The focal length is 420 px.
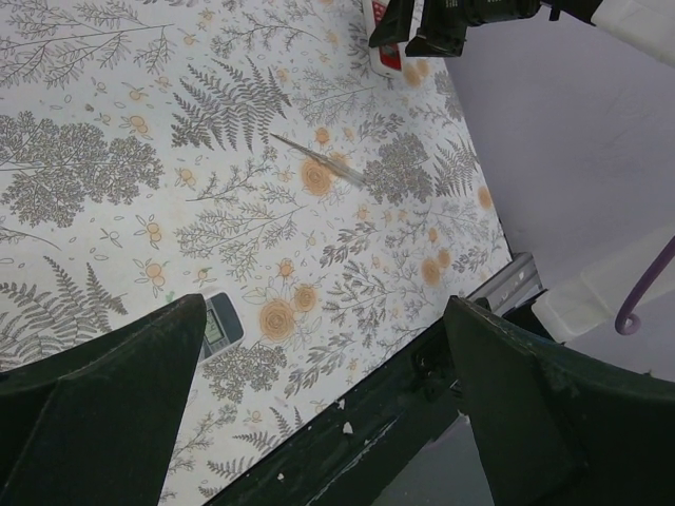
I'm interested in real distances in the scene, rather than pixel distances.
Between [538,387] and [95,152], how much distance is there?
359 mm

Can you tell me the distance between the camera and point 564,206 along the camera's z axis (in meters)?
0.703

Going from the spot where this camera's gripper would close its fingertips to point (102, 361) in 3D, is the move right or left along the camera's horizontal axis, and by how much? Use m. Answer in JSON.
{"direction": "left", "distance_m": 0.046}

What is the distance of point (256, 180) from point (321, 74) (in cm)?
18.2

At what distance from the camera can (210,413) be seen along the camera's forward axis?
357 millimetres

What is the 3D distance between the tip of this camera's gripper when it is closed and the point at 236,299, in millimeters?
258

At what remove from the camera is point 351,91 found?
1.772ft

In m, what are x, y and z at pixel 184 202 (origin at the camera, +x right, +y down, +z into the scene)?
(-0.131, -0.049, 0.374)

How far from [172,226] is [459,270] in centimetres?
43.0

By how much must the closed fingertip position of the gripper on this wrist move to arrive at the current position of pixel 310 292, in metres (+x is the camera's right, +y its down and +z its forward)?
(-0.019, 0.020, 0.297)

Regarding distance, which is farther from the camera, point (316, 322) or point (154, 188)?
point (316, 322)

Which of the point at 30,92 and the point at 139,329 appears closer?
the point at 139,329

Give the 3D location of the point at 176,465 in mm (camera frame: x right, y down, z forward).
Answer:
(-124, 169, 333)

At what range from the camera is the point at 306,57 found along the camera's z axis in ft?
1.639

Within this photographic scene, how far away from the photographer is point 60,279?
0.998 ft

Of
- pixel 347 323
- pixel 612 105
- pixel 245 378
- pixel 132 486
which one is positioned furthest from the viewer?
pixel 612 105

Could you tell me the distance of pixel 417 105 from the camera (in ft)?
2.063

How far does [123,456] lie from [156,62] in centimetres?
38.2

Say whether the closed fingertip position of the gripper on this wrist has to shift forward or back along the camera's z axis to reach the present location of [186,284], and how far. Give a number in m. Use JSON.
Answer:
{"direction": "forward", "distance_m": 0.214}

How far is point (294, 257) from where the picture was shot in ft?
1.445

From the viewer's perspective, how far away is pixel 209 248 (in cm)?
38.2

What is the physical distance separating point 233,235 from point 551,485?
353 mm

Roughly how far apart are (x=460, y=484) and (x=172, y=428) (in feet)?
1.787

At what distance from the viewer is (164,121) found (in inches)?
14.72

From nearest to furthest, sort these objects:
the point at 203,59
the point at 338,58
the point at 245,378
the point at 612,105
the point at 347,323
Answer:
the point at 245,378
the point at 203,59
the point at 347,323
the point at 338,58
the point at 612,105

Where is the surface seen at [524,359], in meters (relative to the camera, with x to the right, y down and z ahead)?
(0.044, 0.023, 0.092)

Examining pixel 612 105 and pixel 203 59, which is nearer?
pixel 203 59
